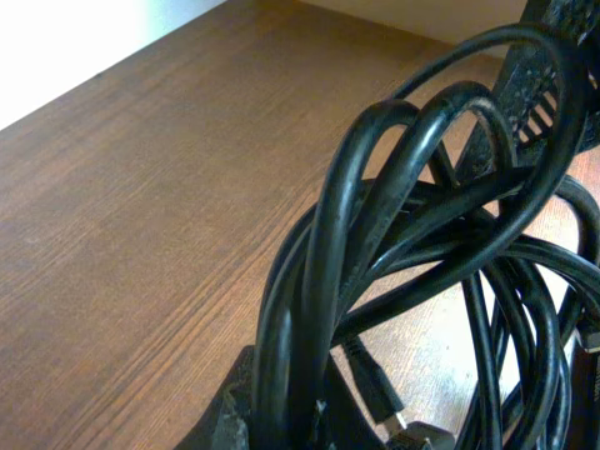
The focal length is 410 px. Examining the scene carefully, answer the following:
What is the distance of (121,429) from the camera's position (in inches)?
12.62

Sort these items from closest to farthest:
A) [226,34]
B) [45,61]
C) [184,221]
[184,221] < [45,61] < [226,34]

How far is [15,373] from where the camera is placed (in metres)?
0.34

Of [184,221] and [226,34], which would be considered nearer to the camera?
[184,221]

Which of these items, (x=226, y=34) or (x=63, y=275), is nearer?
(x=63, y=275)

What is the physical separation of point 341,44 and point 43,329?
65.0cm

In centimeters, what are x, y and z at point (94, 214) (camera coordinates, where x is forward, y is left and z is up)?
(45.9, 23.5, 1.2)

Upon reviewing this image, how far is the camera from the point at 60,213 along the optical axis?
45.8 centimetres

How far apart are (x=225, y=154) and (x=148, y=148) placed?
10.4 centimetres

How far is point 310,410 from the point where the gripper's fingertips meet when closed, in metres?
0.02

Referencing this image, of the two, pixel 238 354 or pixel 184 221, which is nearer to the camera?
pixel 238 354

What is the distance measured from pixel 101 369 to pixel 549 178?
37.1cm

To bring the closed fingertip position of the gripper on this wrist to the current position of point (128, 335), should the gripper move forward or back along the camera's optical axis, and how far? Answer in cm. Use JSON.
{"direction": "forward", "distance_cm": 27.5}

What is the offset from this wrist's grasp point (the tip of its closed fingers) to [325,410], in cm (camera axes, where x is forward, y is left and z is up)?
(-2.7, -0.7, 0.3)

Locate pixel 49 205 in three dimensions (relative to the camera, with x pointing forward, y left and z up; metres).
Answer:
(0.466, 0.292, 0.023)

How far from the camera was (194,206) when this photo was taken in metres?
0.47

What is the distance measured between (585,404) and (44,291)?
49.9cm

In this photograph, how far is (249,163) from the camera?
527 millimetres

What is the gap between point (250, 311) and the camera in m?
0.39

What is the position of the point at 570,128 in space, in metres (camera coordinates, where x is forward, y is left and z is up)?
(0.087, -0.058, 0.021)

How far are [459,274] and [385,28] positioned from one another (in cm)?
81.6

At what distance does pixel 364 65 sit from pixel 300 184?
31.3cm

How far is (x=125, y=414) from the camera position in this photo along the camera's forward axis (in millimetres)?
327

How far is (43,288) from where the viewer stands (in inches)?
15.61

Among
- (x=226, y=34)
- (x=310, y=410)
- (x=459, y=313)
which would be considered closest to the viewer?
(x=310, y=410)

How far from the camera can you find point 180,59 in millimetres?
686

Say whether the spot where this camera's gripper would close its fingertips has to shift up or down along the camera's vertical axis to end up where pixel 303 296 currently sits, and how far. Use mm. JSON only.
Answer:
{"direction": "up", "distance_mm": 20}
